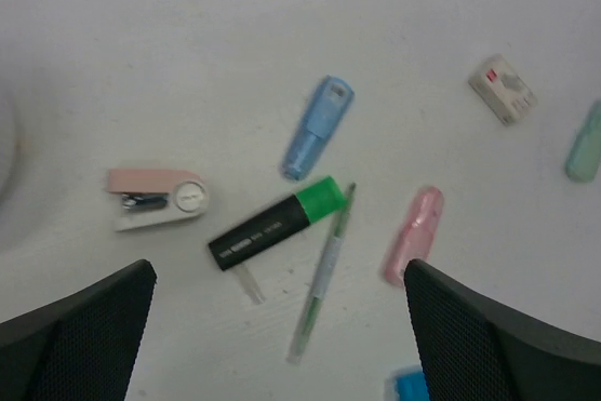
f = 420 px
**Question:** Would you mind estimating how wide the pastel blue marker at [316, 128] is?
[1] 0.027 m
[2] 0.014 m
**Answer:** [1] 0.027 m

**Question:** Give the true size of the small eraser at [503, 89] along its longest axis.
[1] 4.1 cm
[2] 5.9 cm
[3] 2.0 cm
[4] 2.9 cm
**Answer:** [2] 5.9 cm

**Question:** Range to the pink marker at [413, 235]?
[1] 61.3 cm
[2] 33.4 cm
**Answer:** [2] 33.4 cm

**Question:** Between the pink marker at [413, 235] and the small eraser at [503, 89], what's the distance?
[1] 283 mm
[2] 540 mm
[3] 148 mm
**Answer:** [3] 148 mm

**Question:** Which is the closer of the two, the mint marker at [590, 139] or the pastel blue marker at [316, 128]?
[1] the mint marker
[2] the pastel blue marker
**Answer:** [2] the pastel blue marker

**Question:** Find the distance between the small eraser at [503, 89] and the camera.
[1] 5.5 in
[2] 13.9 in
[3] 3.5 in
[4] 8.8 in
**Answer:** [2] 13.9 in

